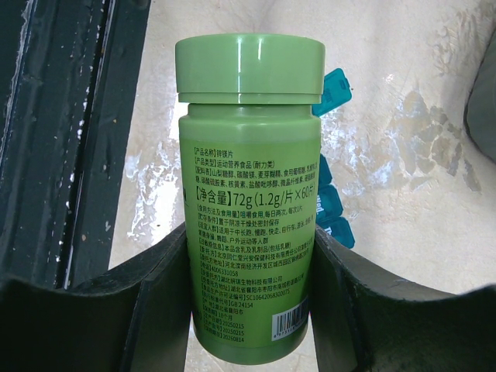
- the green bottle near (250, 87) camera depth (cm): 8.3
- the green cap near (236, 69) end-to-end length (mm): 45
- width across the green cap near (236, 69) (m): 0.018
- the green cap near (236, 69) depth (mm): 82
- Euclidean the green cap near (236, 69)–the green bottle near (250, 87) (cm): 0.6
